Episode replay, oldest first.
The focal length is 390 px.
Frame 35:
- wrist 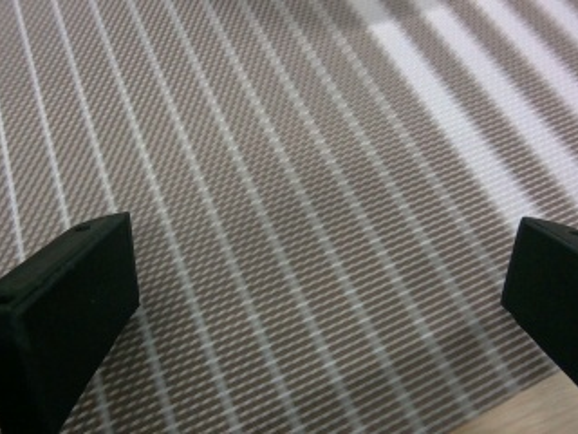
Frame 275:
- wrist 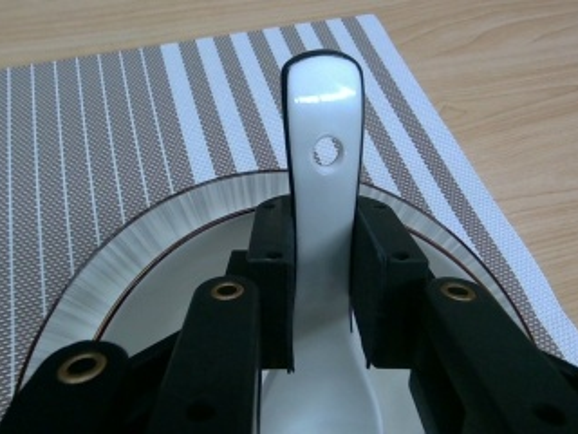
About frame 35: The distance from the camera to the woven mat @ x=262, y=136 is 12 centimeters.
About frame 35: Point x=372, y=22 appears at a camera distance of 15 centimeters.
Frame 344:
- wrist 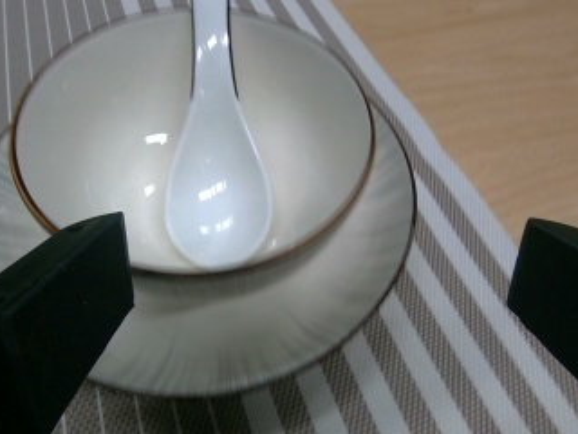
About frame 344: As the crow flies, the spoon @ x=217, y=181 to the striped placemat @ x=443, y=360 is 12 centimeters.
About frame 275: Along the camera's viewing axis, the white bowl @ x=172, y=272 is 14 centimeters out.
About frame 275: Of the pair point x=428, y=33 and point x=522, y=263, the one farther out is point x=428, y=33.
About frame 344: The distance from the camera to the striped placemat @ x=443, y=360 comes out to 17 centimeters.
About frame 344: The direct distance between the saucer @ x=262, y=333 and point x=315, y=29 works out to 22 centimeters.
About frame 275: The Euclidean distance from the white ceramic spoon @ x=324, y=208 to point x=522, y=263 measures 15 centimeters.
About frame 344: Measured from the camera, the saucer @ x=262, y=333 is 15 centimeters away.
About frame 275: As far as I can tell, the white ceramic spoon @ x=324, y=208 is 9 centimeters from the camera.
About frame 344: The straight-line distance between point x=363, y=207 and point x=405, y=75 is 13 centimeters.
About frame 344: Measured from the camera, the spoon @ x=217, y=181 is 16 centimeters away.
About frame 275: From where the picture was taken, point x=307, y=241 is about 9 centimeters away.
